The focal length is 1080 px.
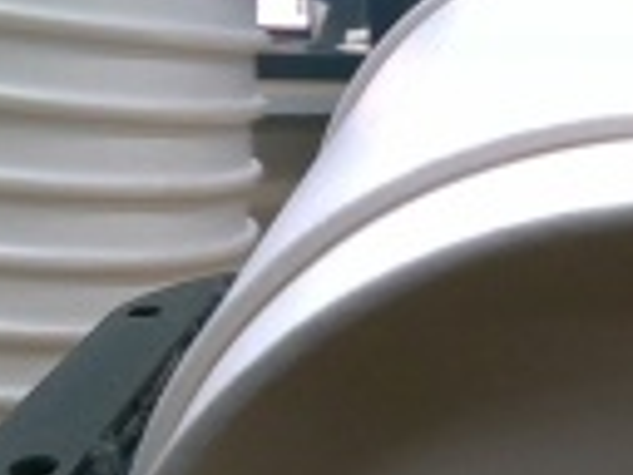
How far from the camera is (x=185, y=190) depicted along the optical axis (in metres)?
0.219

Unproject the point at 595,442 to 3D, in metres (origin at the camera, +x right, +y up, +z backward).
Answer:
(0.017, -0.012, -0.063)

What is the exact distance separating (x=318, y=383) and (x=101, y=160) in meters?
0.151

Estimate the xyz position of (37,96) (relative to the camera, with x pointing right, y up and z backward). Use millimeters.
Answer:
(-47, 24, -203)

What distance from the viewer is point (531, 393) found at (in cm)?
6.3

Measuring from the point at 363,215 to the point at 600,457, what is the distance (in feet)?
0.068

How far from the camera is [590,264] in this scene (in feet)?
0.199

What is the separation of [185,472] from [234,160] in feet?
0.562

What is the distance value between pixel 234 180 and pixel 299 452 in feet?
0.545

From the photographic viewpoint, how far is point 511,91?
72 millimetres

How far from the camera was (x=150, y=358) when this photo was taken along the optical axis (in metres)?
0.091

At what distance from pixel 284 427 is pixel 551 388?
0.017 meters

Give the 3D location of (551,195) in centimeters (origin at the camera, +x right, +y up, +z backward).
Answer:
(1.3, 0.2, -5.9)

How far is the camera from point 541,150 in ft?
0.210

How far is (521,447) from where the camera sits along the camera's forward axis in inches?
2.52

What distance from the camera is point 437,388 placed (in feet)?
0.210

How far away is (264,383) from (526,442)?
16 mm

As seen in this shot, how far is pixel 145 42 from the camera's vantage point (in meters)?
0.209
